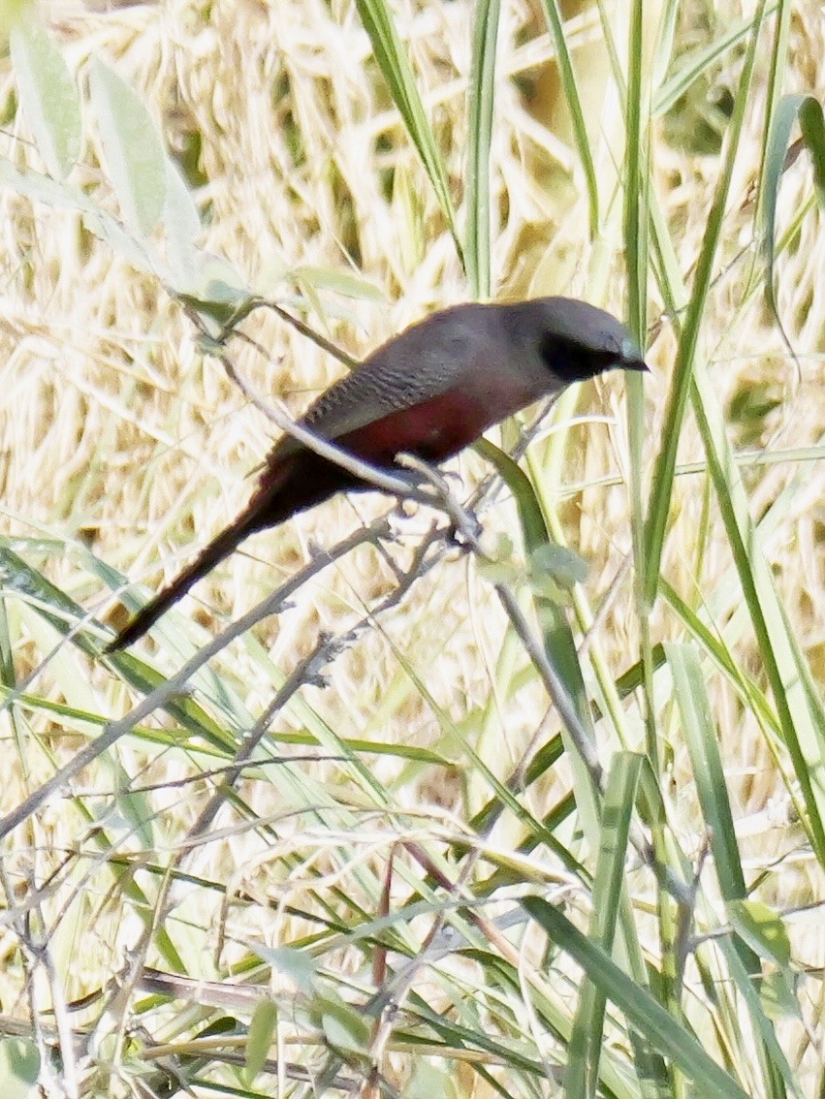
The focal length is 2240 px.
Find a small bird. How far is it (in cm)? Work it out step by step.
Pixel: (418, 408)
Opposite edges: (106, 649), (594, 306)
Apparent size = sqrt((594 - 106)**2 + (649 - 306)**2) = 596 px
Physical size ~ 11.3 cm
Depth = focal length * physical size / apparent size = 2240 * 11.3 / 596 = 42.5 cm
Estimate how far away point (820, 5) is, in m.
0.530
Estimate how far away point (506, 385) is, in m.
0.422
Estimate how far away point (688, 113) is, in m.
0.555
